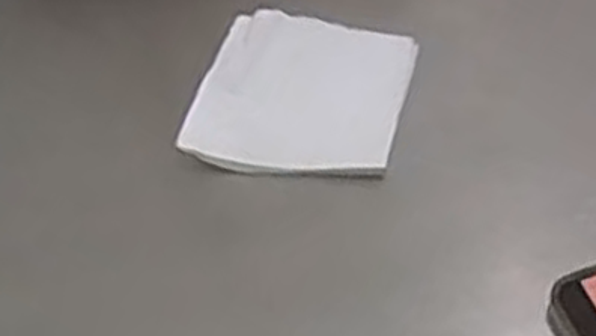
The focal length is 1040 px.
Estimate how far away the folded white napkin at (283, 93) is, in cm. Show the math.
Edge pixels: (194, 95), (407, 95)
Physical span ~ 11.9 cm
Span in pixels = 407 - 194 = 213 px
Distance from the camera = focal length * physical span / span in pixels = 1040 * 11.9 / 213 = 58.1 cm
